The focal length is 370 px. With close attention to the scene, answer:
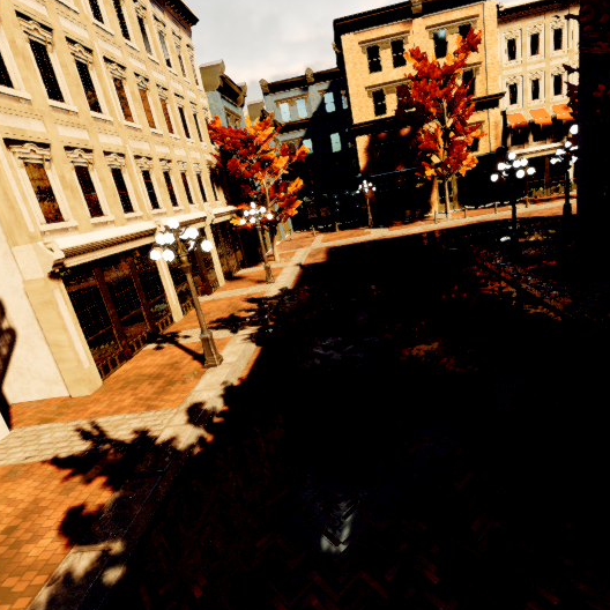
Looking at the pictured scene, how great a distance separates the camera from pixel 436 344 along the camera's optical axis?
331 inches

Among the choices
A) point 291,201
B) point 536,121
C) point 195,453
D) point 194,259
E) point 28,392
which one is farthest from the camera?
point 536,121

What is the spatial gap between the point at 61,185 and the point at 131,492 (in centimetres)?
797

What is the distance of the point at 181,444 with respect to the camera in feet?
21.4

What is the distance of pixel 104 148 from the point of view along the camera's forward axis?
447 inches

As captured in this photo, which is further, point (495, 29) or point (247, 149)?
point (495, 29)

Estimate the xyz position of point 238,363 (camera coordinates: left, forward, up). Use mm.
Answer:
(1636, 9299, -1442)

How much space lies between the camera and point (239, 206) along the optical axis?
72.7 feet

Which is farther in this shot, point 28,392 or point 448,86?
point 448,86

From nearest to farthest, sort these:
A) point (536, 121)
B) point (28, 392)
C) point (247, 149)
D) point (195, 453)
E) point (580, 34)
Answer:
point (195, 453), point (28, 392), point (580, 34), point (247, 149), point (536, 121)

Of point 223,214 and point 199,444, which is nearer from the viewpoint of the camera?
point 199,444

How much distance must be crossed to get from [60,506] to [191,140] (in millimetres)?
16566

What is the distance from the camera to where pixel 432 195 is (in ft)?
97.0

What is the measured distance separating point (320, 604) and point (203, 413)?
433 cm

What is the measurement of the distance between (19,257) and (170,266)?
19.5ft

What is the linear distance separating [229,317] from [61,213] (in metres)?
5.85

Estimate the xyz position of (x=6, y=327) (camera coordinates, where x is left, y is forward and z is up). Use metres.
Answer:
(7.12, 9.18, -0.53)

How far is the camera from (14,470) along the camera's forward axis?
6.90 m

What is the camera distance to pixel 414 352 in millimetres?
8255

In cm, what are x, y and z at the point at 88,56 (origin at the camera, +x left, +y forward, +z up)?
(648, 1131, 749)

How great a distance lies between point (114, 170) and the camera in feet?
39.2

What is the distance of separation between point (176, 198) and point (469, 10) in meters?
25.9

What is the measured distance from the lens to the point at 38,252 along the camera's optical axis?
27.5 feet
